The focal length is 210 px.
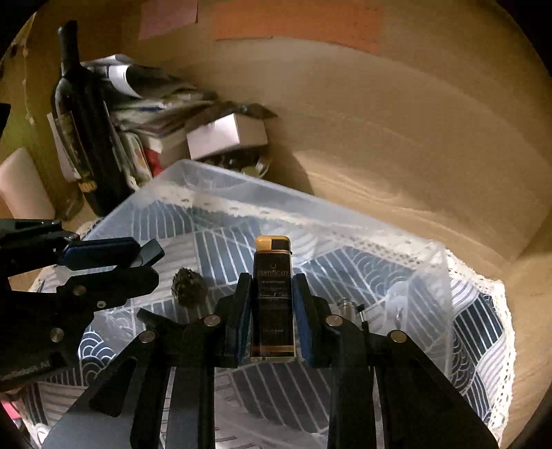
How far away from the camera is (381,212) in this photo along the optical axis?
0.25m

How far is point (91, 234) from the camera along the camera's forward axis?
0.12 metres

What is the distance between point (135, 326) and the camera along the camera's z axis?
14.3 centimetres

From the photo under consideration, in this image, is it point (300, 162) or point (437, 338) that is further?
point (300, 162)

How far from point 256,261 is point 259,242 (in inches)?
0.54

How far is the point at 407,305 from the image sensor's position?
0.502ft

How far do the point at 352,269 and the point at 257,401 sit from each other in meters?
0.15

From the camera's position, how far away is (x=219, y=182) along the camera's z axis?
197 millimetres

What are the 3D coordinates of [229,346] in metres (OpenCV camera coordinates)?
(-0.015, 0.043, 0.069)

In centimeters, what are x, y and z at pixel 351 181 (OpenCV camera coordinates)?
(10.1, -5.9, 24.7)

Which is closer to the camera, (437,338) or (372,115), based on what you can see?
(437,338)

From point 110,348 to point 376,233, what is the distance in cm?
27.4

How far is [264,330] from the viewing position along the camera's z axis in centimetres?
9.9

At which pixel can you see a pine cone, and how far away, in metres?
(188, 287), 0.161 metres

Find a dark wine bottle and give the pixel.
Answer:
(86, 131)

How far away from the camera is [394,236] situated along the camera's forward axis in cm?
19.6

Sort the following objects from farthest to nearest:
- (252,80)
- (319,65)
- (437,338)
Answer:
(252,80) > (319,65) > (437,338)

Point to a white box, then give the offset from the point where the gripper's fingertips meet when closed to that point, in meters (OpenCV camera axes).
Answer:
(224,135), offset (-0.048, -0.133, 0.072)

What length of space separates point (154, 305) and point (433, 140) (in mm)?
319

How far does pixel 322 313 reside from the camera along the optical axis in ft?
0.28
